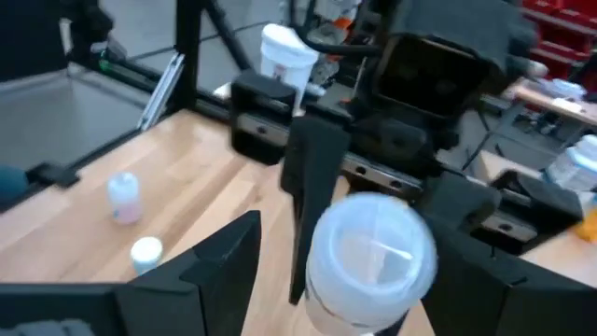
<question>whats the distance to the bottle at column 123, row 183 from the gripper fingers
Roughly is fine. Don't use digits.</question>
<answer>Thirty-one centimetres.</answer>
